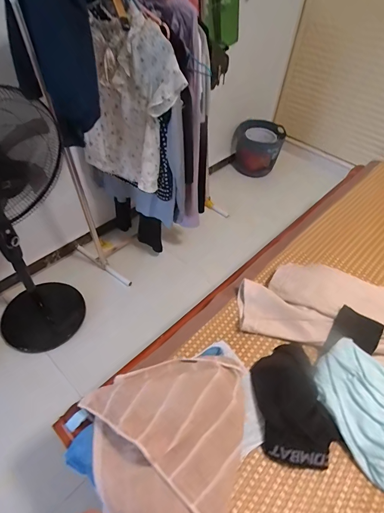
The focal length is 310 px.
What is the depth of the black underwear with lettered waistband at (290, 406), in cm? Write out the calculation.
Edge pixels: (274, 348), (324, 469)
Physical span ≈ 29.5 cm
Span in pixels = √((324 - 274)² + (469 - 348)²) = 131 px
Distance = focal length × physical span / span in pixels = 310 × 29.5 / 131 = 69.8 cm
